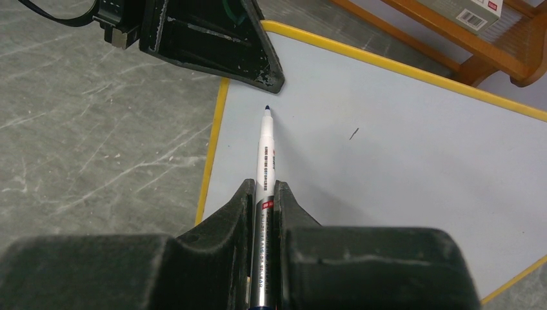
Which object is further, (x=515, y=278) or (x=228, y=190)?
(x=515, y=278)

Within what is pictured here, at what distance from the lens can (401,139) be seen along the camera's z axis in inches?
8.71

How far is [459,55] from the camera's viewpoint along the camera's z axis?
1.723 ft

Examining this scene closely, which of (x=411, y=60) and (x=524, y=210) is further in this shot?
(x=411, y=60)

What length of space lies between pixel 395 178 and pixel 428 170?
27 millimetres

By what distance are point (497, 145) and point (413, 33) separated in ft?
1.294

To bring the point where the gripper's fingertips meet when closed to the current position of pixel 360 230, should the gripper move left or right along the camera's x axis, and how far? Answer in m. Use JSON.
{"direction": "right", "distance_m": 0.016}

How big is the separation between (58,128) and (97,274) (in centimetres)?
42.7

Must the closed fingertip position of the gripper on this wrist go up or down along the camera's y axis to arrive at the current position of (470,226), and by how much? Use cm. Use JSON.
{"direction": "down", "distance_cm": 5.1}

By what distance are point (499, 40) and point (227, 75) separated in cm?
43.3

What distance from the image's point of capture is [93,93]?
38.7cm

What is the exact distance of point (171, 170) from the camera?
37.5cm

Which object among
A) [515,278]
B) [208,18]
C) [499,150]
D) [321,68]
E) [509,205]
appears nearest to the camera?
[208,18]

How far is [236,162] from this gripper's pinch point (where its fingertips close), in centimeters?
10.2

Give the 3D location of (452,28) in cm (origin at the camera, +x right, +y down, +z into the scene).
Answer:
(22.2, -15.9, 35.3)

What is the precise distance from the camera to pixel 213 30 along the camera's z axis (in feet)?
0.528

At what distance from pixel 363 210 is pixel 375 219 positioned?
0.018 m

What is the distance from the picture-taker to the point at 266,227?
12.0 centimetres

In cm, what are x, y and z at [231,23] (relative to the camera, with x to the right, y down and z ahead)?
(-2.7, -7.5, 16.1)

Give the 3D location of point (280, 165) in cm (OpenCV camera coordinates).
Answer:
(0.2, 1.0, 24.4)

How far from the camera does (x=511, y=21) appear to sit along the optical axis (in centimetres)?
41.7

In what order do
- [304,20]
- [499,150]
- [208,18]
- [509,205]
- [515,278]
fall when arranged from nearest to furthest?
[208,18] → [499,150] → [509,205] → [515,278] → [304,20]

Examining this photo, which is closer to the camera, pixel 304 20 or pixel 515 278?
pixel 515 278

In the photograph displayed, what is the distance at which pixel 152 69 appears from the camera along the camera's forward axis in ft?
1.372

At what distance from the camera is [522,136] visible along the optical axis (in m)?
0.212

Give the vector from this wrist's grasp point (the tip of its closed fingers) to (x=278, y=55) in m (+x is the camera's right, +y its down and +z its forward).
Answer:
(0.005, -0.084, 0.035)

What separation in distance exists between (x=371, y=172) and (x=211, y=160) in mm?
140
